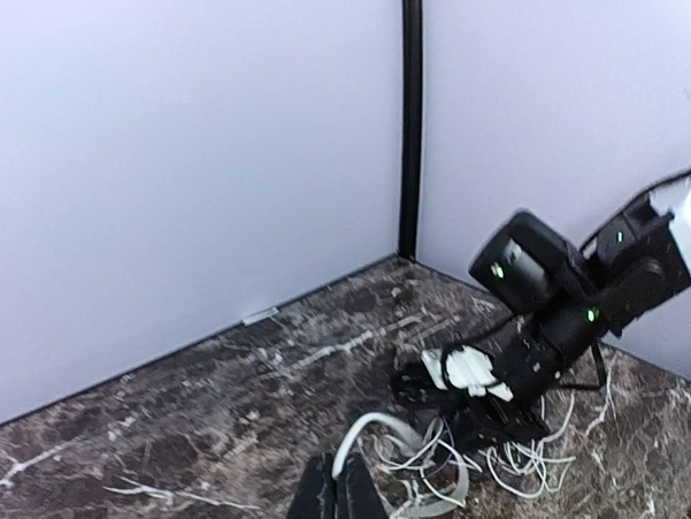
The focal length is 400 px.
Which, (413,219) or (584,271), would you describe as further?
(413,219)

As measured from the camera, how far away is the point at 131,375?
475mm

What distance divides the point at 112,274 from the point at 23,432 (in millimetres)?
251

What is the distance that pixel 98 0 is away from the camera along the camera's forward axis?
32.7 centimetres

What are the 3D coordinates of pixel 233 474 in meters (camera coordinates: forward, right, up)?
(0.352, -0.112, -0.220)

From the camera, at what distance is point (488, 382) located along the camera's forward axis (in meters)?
0.278

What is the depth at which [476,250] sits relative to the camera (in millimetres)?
755

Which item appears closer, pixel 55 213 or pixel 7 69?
pixel 7 69

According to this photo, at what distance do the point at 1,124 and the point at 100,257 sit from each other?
21.2 cm

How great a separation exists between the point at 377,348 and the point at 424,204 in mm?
386

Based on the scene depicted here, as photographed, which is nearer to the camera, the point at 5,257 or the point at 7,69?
the point at 7,69

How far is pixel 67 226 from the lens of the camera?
1.300 ft

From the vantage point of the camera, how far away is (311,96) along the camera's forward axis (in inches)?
23.14

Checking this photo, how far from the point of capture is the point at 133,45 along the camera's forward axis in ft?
1.247

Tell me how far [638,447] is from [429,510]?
0.270m

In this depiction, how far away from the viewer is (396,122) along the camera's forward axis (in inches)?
29.29

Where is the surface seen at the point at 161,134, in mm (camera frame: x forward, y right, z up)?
(449, -233, 161)

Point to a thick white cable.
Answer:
[373,418]
